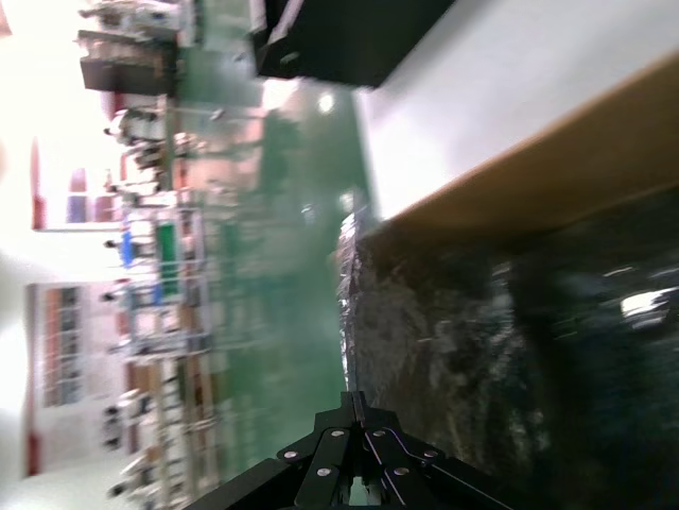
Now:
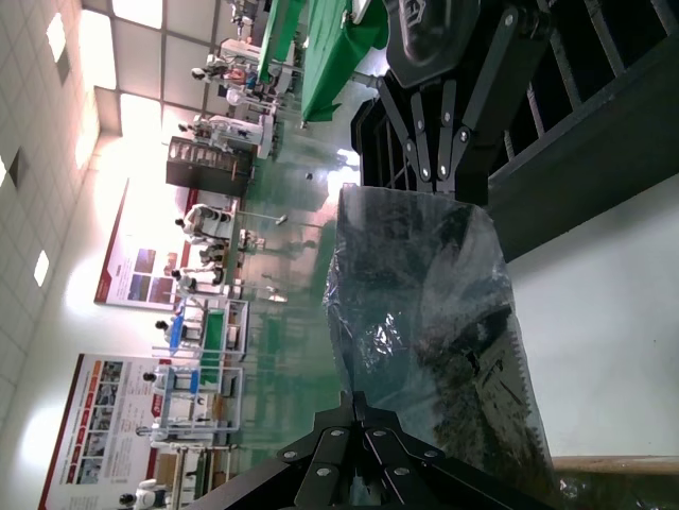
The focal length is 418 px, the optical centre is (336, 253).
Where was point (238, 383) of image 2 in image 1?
[202, 291]
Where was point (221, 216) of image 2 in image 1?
[148, 115]
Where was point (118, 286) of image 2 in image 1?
[54, 210]
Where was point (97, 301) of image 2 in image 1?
[35, 228]
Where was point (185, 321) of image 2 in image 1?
[134, 237]
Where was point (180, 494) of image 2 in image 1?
[164, 400]
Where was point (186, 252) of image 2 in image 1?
[123, 165]
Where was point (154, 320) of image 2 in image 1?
[101, 240]
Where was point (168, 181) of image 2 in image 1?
[87, 85]
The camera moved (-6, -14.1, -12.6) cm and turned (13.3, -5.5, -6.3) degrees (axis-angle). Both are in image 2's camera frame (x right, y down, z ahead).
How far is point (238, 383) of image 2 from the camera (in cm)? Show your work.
Same point in image 1: (202, 291)
Lens distortion: small
With the camera's turn undone = (202, 291) rotated by (-13.3, 5.5, 6.3) degrees = (231, 377)
Disparity in x = 231 − 238 = -7 px, too small to triangulate
Depth ≈ 635.1 cm
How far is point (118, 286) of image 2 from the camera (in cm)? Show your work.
Same point in image 1: (54, 210)
Lens distortion: small
With the camera's turn undone = (54, 210) rotated by (-13.3, 5.5, 6.3) degrees = (111, 280)
Disparity in x = 111 − 118 = -7 px, too small to triangulate
Depth ≈ 729.6 cm
